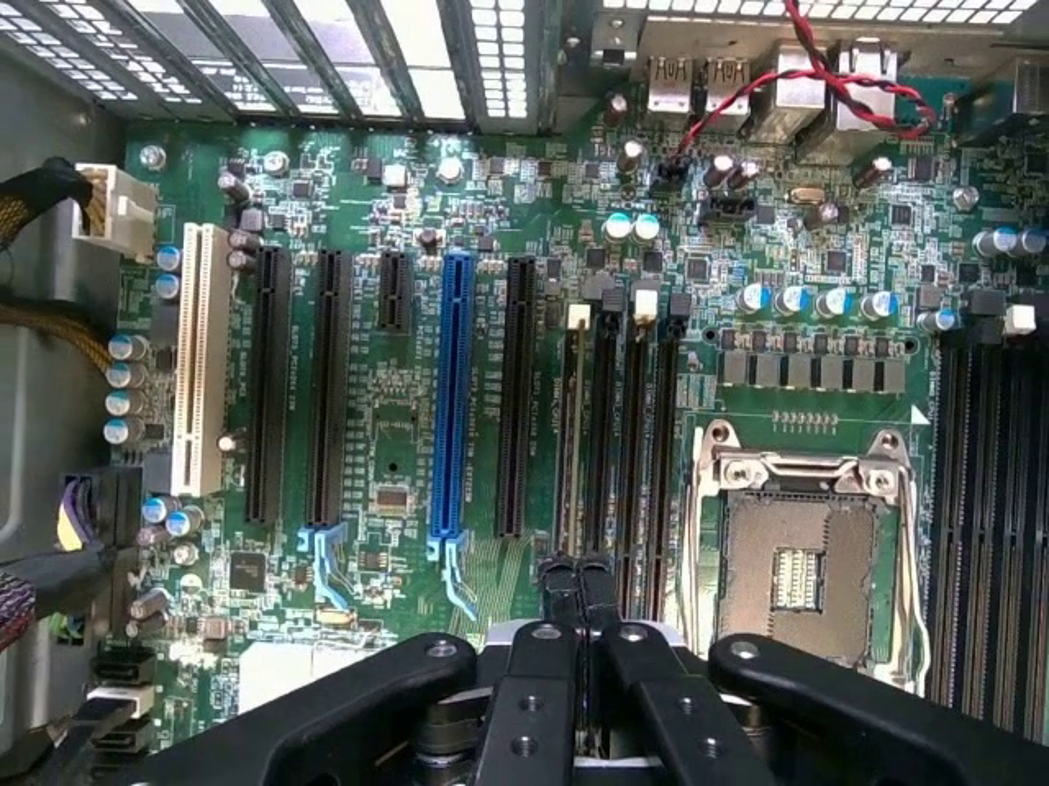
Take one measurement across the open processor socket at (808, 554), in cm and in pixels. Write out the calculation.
Physical span: about 7.8 cm
Edges: (682, 547), (914, 560)
Span in the image = sqrt((914 - 682)^2 + (560 - 547)^2) = 232 px
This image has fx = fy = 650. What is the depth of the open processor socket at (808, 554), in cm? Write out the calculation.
Distance from the camera = focal length * physical span / span in the image = 650 * 7.8 / 232 = 21.9 cm
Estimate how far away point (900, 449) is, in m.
0.210
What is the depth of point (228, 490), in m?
0.214
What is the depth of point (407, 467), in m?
0.214
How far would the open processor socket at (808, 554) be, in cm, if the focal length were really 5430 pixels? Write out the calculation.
Distance from the camera = focal length * physical span / span in the image = 5430 * 7.8 / 232 = 182.6 cm
